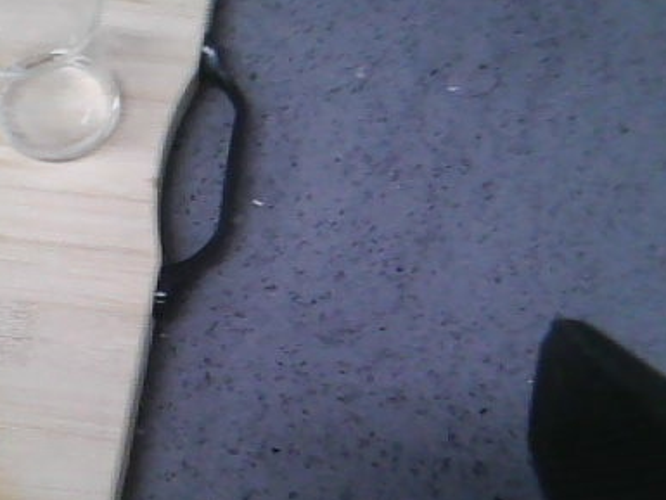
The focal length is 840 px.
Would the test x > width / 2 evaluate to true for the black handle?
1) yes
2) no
2
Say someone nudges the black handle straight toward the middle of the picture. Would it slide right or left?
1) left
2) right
2
